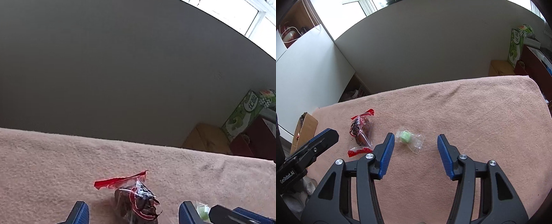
The depth at the dark dried fruit at pixel (x=138, y=210) is 5.5 inches.
The depth at pixel (x=115, y=155) is 8.4 inches.
The depth at pixel (x=209, y=20) is 22.9 inches.
The depth at pixel (x=267, y=30) is 54.7 inches.
The depth at pixel (x=103, y=114) is 29.7 inches.
The depth at pixel (x=230, y=6) is 50.0 inches.
When pixel (x=249, y=19) and pixel (x=63, y=25) are compared by camera distance, the farther is pixel (x=249, y=19).
The 3D distance between the dark dried fruit at pixel (x=138, y=210) and pixel (x=63, y=25) comes to 22.0 inches.
